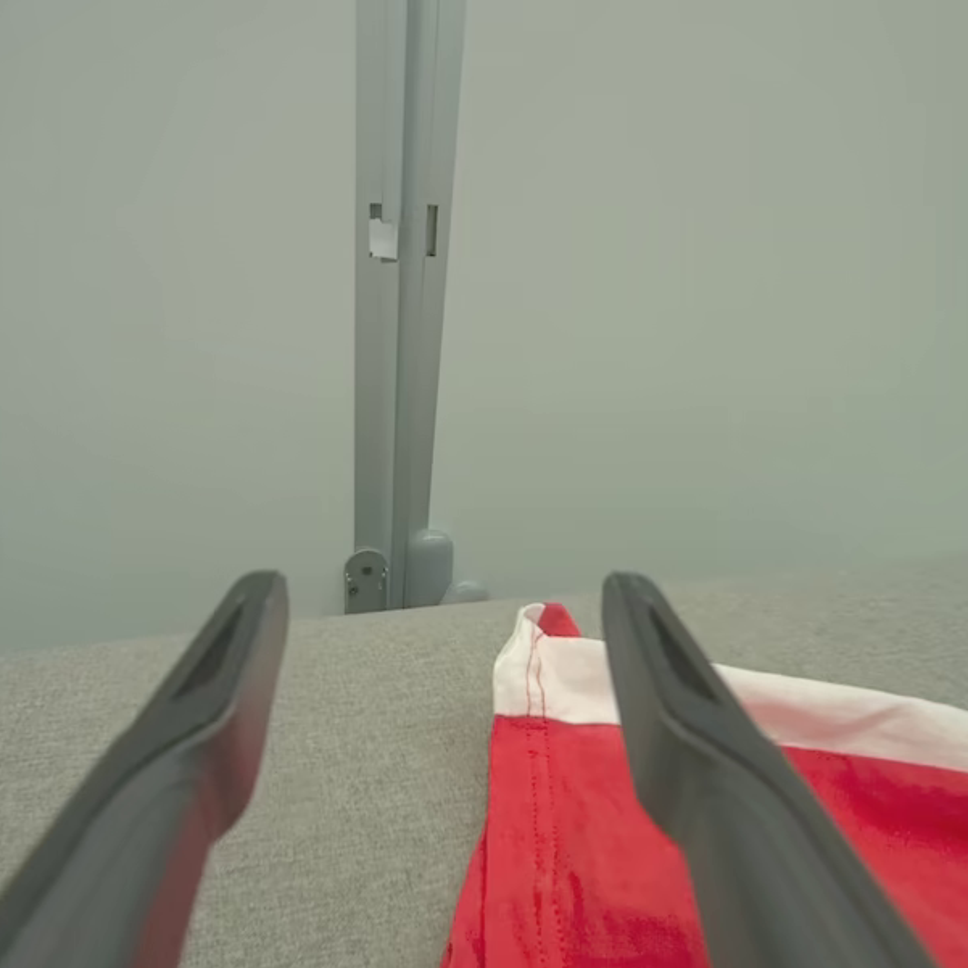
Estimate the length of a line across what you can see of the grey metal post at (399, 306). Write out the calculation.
True size ≈ 6.9 cm
Edge pixels: (354, 305), (444, 307)
Size in the image = √((444 - 354)² + (307 - 305)²) = 90 px
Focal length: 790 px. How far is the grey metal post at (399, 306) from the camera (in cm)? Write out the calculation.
Depth = focal length × true size / size in the image = 790 × 6.9 / 90 = 60.6 cm
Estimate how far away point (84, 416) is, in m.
0.543
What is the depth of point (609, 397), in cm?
66.2
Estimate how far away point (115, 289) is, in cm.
51.0
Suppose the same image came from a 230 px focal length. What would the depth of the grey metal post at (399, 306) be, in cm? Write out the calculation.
Depth = focal length × true size / size in the image = 230 × 6.9 / 90 = 17.6 cm
